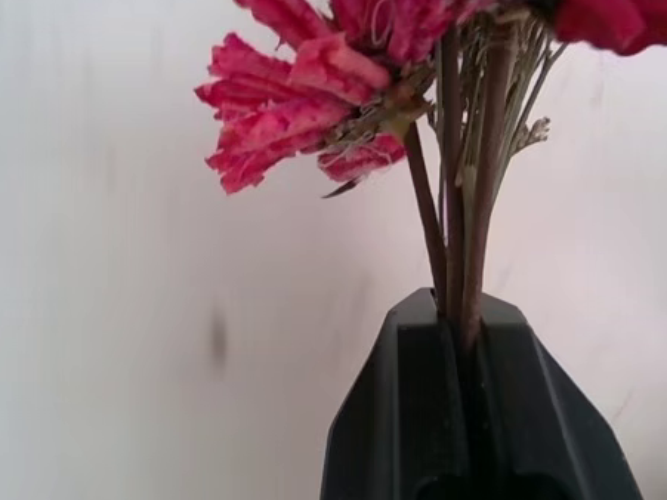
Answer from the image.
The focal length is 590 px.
Point to a magenta-red flower, then give the depth in cm. It may not be in the frame, in which case answer "missing".
=> column 355, row 73, 8.3 cm
Is the distance from the camera to point column 663, row 8 greater than the distance to point column 227, row 150? True or false?
=> false
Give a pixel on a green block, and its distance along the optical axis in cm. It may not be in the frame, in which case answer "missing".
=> missing
Does the gap between the lens and point column 445, row 392 exceed 10 cm? True or false?
=> false
